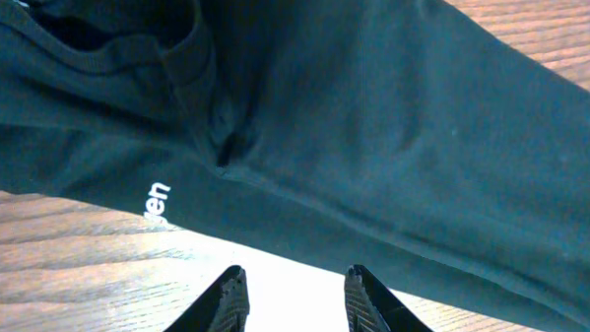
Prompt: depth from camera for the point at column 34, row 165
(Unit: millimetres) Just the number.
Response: 153

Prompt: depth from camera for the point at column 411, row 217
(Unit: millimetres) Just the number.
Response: 193

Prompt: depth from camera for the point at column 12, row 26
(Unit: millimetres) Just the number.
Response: 136

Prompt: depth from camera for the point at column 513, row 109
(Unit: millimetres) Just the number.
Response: 201

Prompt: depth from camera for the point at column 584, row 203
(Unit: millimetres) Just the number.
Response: 217

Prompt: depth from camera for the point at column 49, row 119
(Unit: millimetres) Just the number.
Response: 147

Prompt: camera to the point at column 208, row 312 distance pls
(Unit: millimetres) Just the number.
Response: 64

